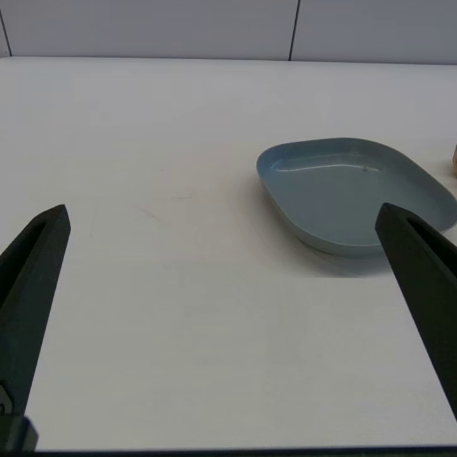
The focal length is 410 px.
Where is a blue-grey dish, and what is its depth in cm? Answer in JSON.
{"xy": [331, 178], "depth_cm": 35.0}
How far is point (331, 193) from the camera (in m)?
0.334
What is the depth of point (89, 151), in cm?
38.9
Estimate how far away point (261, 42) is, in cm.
57.9
